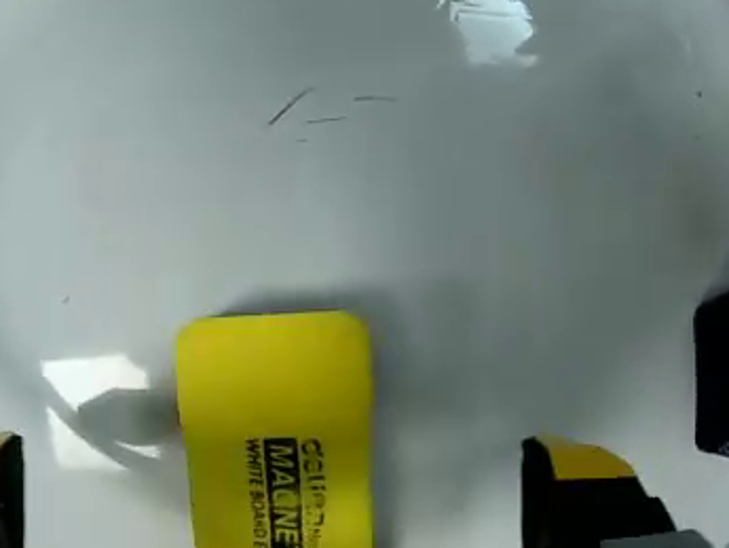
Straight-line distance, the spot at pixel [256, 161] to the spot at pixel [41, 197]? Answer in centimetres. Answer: 7.9 centimetres
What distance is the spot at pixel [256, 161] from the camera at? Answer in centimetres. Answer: 13.7 centimetres
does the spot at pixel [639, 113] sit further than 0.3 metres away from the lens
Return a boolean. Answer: False
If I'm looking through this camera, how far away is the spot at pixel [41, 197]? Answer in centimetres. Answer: 12.3 centimetres
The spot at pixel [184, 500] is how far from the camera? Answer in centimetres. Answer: 12.3 centimetres
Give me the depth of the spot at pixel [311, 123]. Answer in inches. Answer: 5.6 inches
